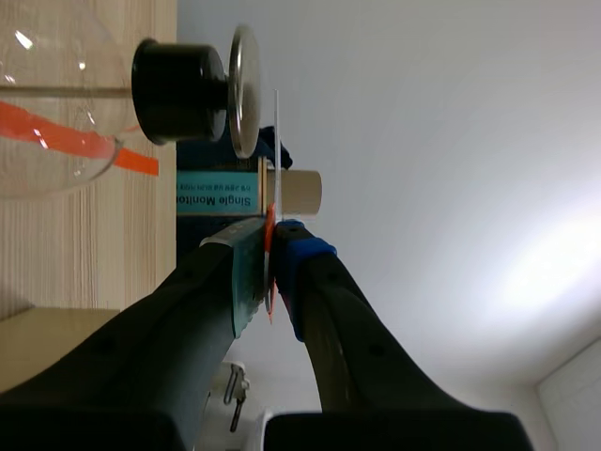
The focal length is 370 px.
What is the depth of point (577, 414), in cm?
200.1
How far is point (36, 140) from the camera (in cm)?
23.4
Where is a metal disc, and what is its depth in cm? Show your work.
Position in the image: (243, 90)
Opposite edges: (244, 24), (244, 158)
Size in pixels = 158 - 24 = 134 px
True size: about 4.6 cm
Distance from the camera = focal length * true size / size in pixels = 370 * 4.6 / 134 = 12.7 cm
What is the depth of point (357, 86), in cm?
92.8
